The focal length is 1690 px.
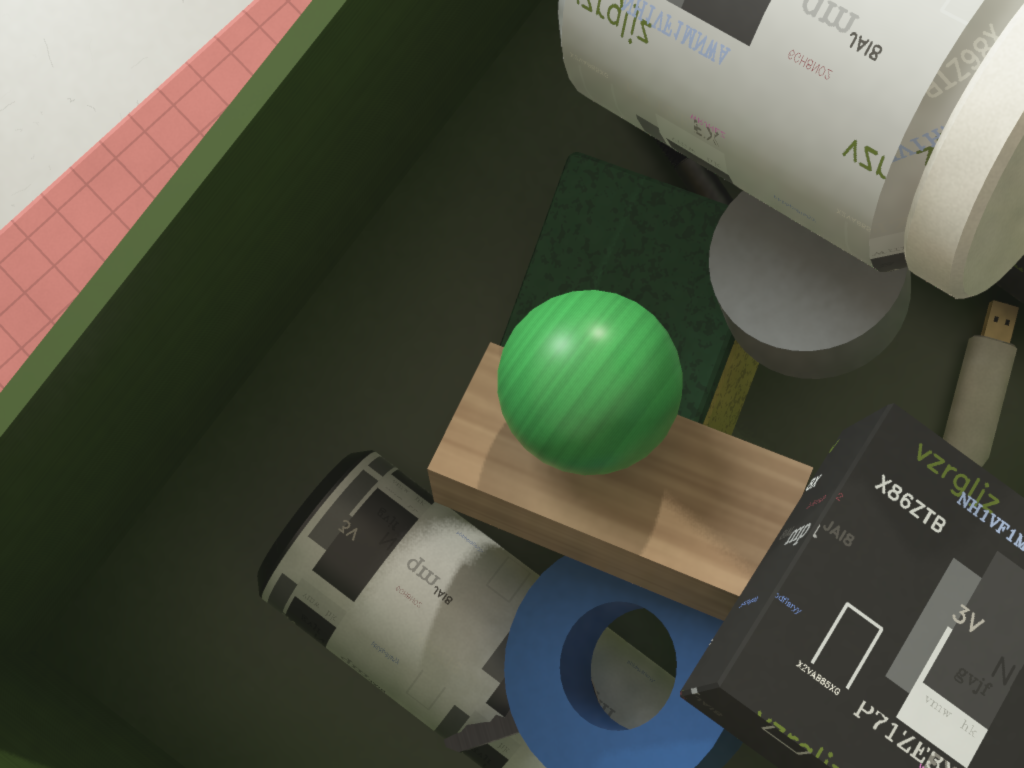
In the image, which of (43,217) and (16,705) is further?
(43,217)

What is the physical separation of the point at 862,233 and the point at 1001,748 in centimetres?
11.5

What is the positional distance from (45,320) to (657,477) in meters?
0.221

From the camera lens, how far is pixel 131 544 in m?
0.514

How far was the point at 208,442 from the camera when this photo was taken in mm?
518

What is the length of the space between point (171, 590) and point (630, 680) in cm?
14.5

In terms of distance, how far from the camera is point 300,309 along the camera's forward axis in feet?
1.714

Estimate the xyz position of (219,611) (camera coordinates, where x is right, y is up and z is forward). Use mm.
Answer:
(-89, -69, 512)

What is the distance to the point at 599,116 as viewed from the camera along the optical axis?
0.531 m

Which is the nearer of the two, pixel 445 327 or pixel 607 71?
pixel 607 71

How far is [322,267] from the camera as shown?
511mm

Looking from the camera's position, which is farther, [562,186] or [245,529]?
[245,529]

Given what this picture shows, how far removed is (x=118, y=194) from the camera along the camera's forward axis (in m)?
0.531

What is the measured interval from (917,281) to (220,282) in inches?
8.81

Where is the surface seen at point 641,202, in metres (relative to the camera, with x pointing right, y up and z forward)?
(0.036, 0.050, 0.467)

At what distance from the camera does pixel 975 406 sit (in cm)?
50.8

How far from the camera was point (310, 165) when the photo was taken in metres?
0.424
